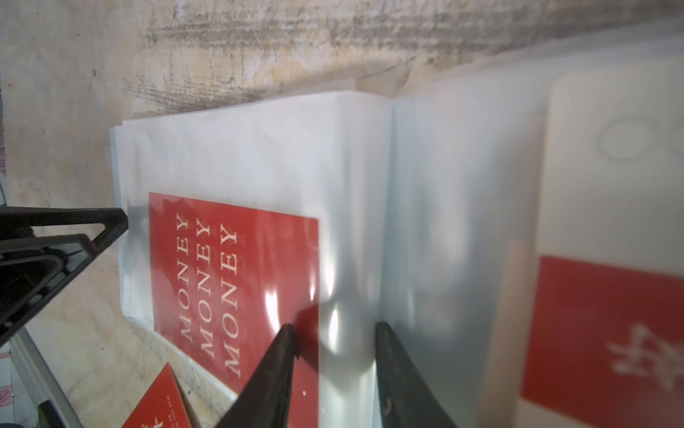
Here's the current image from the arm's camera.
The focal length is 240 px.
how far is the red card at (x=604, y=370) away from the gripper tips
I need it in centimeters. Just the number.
7.9
